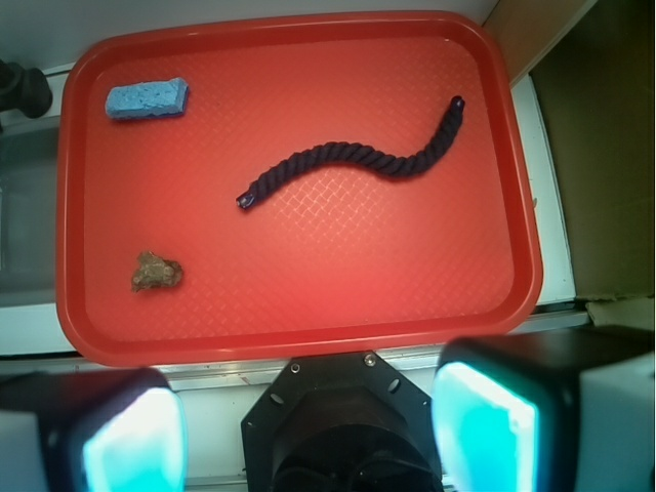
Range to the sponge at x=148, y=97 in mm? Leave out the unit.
286
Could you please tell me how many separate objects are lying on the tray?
There are three objects lying on the tray.
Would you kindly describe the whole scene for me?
A red tray with rounded corners holds a rough blue rectangular block, a dark twisted rope-like piece lying in a wavy curve, and a lumpy brown piece that looks like a rock. At the bottom edge, parts of the gripper are visible with bright cyan glowing surfaces.
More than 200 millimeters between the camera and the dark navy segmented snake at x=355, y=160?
yes
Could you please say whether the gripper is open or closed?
It is open.
